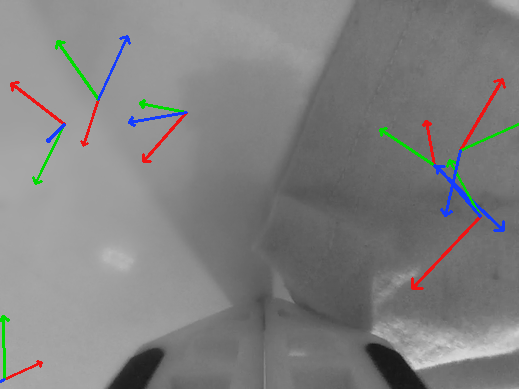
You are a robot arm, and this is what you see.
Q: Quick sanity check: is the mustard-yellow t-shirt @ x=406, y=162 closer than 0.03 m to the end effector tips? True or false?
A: false
